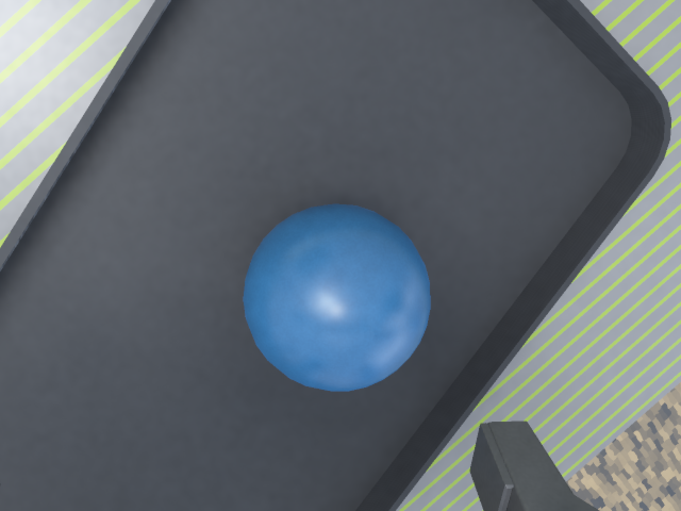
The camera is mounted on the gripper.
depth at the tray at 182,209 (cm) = 21.2
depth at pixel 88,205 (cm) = 20.1
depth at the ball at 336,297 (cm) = 17.2
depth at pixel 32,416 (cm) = 21.7
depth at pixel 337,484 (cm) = 27.4
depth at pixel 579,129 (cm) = 25.6
